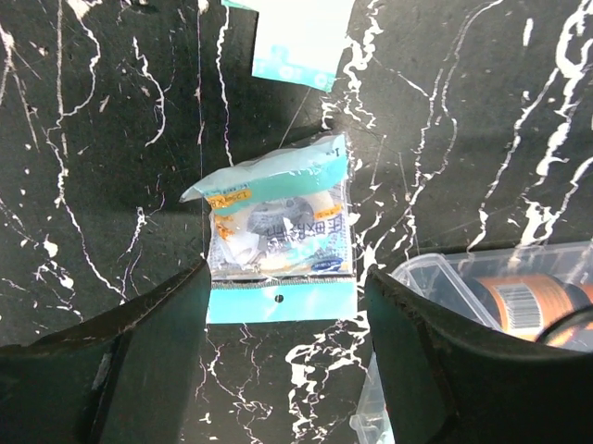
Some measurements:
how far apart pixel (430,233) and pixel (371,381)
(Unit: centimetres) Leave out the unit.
14.5

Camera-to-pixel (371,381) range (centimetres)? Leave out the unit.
28.6

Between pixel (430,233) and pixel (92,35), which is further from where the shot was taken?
pixel (430,233)

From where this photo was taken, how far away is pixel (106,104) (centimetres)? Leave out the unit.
13.6

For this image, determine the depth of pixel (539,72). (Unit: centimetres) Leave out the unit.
15.8

